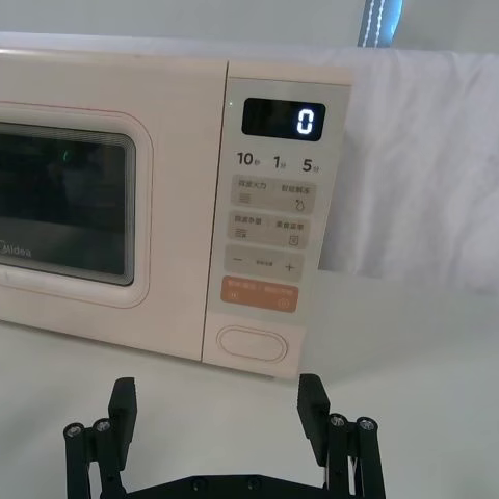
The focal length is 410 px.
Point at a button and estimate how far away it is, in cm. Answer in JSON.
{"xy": [253, 344], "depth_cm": 33.4}
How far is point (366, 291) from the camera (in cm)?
53.4
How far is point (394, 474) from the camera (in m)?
0.280
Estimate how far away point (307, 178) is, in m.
0.279
